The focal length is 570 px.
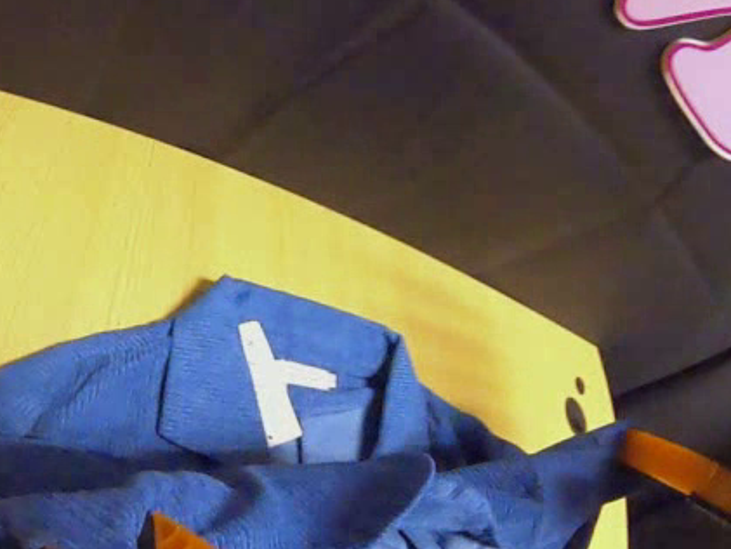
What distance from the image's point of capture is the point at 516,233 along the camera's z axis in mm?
576

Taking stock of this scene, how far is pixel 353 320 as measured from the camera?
427mm

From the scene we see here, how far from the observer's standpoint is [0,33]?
30.4 centimetres

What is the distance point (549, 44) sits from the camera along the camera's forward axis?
0.37m

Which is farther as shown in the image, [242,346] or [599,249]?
[599,249]

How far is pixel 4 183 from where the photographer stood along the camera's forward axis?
0.31 meters

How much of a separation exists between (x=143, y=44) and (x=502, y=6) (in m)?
0.26

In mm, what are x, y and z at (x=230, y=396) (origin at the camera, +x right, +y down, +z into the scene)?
(-81, 85, 325)

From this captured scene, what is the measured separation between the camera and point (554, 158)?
478 mm

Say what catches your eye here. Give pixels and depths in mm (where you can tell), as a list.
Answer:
- blue garment (301, 476)
- collar label (271, 383): 352 mm

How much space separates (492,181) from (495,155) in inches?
1.46

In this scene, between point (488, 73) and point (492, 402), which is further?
point (492, 402)

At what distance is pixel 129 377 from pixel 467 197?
0.36 meters

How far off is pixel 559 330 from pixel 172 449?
2.045 ft

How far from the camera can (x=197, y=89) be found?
389 mm

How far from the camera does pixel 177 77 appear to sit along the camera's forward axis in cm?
37.6

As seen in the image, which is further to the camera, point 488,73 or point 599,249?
point 599,249

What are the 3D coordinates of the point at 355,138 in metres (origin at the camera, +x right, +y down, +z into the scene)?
(-0.002, -0.125, 0.449)
